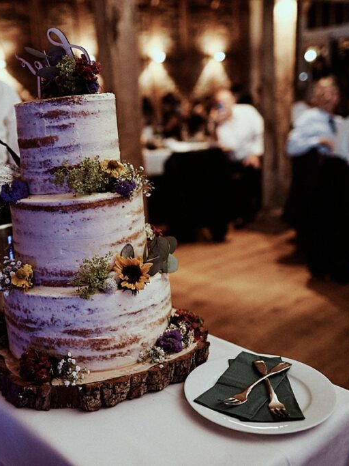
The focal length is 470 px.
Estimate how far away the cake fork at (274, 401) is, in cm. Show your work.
Edges: (255, 360), (282, 418)
Real size ≈ 14.4 cm
Apparent size = sqrt((282 - 255)^2 + (418 - 360)^2) = 64 px
Depth = focal length * real size / apparent size = 470 * 14.4 / 64 = 105.8 cm
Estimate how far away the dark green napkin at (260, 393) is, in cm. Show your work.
Edges: (194, 400), (305, 417)
Real size ≈ 26.8 cm
Apparent size = sqrt((305 - 194)^2 + (417 - 400)^2) = 112 px
Depth = focal length * real size / apparent size = 470 * 26.8 / 112 = 112.5 cm
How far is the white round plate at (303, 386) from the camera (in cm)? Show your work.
Edges: (185, 398), (337, 395)
Real size ≈ 35.6 cm
Apparent size = sqrt((337 - 185)^2 + (398 - 395)^2) = 152 px
Depth = focal length * real size / apparent size = 470 * 35.6 / 152 = 110.1 cm
